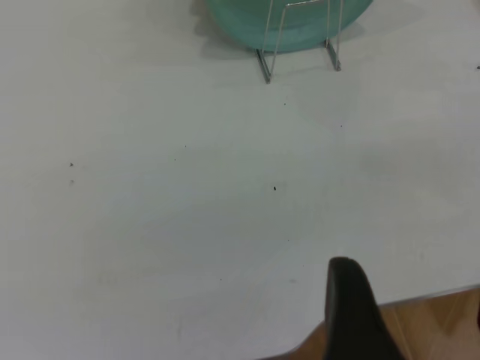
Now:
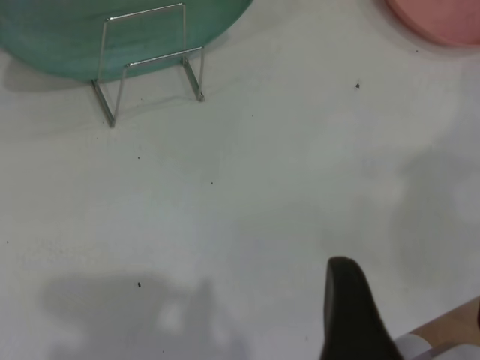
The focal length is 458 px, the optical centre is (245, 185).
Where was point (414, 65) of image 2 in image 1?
out of view
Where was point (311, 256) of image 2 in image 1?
[411, 182]
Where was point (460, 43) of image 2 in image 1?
out of view
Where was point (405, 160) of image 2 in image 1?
out of view
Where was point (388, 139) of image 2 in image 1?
out of view
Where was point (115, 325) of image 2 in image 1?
[256, 211]
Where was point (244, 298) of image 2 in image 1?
[354, 206]
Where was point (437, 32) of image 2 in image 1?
out of view
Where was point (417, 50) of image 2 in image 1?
out of view
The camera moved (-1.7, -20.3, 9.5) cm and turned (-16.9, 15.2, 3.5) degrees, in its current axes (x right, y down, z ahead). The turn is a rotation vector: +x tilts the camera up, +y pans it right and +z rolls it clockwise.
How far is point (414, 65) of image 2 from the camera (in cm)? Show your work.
Same point in image 1: out of view, so can't triangulate
Depth ≈ 42.8 cm
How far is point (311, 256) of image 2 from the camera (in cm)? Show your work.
Same point in image 1: (411, 182)
Lens distortion: small
Without the rotation = (411, 182) rotated by (16.9, -15.2, -3.5) degrees = (282, 40)
Parallax in y = 40 - 256 = -216 px
Pixels from centre = 40 - 185 = -145 px
Depth = (focal length × move down - pixels from centre × move ahead) / parallax = (458 × (-20.3) - (-145) × 9.5) / (-216) = (-9297.4 - (-1377.5)) / (-216) = -7919.9 / (-216) = 36.7 cm
